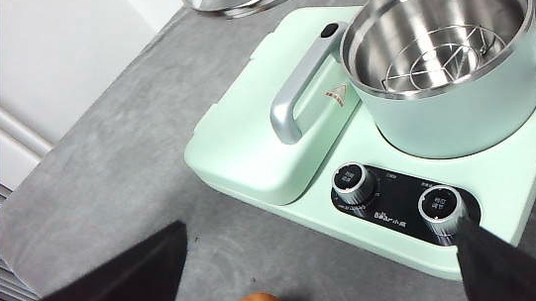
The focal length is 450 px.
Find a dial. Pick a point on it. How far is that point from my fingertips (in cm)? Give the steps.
Where the fingertips would meet: at (324, 234), depth ≈ 12.3 cm
Dial: at (354, 182), depth ≈ 38.1 cm
Forward = object depth − fingertip depth = 38.1 − 12.3 = 25.8 cm
Right of the fingertips ≈ 2.7 cm
Down from the fingertips ≈ 1.8 cm
Distance = √(forward² + right² + down²) = √(25.8² + 2.7² + 1.8²) = 26.0 cm
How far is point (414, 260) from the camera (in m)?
0.341
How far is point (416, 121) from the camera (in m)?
0.350
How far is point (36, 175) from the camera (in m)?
0.810
